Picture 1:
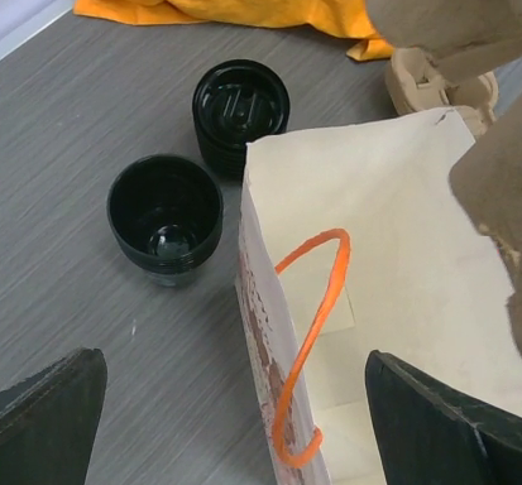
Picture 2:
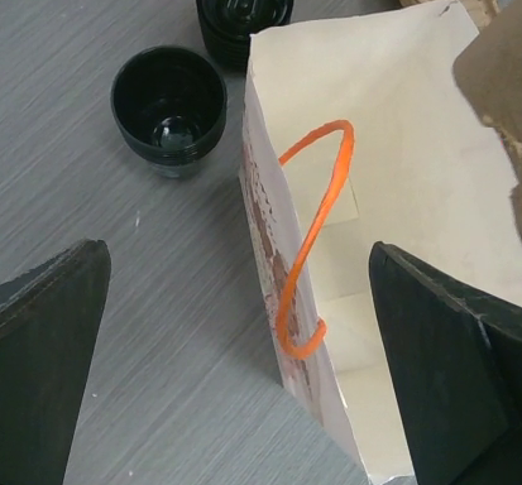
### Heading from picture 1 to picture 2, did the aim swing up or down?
down

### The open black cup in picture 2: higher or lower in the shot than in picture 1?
higher

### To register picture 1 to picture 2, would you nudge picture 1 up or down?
up

